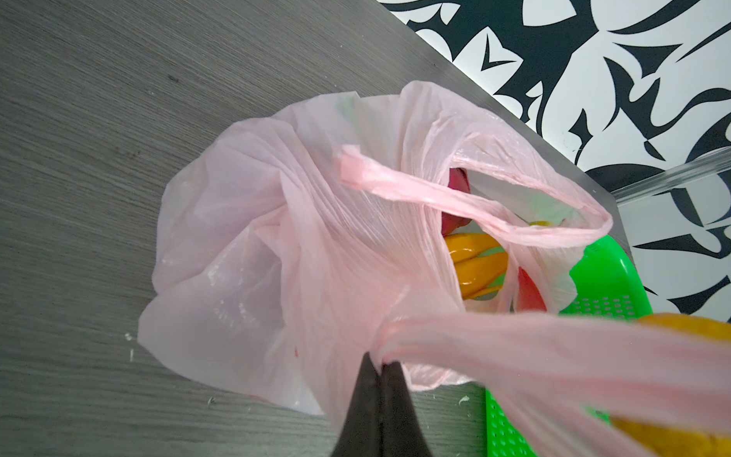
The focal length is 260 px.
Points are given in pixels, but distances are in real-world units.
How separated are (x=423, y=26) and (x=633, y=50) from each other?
399 mm

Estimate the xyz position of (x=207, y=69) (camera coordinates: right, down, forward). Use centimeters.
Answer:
(-15.5, -14.6, 25.9)

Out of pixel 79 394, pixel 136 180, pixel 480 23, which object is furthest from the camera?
pixel 480 23

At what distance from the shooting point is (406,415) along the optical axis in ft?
0.21

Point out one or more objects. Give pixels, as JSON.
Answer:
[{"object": "round yellow fruit", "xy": [689, 323]}]

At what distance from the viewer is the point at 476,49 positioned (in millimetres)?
502

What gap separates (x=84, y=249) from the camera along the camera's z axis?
0.596ft

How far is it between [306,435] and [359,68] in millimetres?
396

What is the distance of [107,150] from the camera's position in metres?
0.20

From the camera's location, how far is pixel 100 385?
168 mm

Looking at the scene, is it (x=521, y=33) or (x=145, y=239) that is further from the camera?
(x=521, y=33)

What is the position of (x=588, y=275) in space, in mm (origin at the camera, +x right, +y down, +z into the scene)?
(350, 69, 390)

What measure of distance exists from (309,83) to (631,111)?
71.0 cm

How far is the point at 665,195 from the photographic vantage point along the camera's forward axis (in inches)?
25.92

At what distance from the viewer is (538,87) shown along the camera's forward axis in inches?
21.26

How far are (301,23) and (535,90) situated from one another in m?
0.51

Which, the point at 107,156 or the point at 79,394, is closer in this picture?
the point at 79,394

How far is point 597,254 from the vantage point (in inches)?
14.50
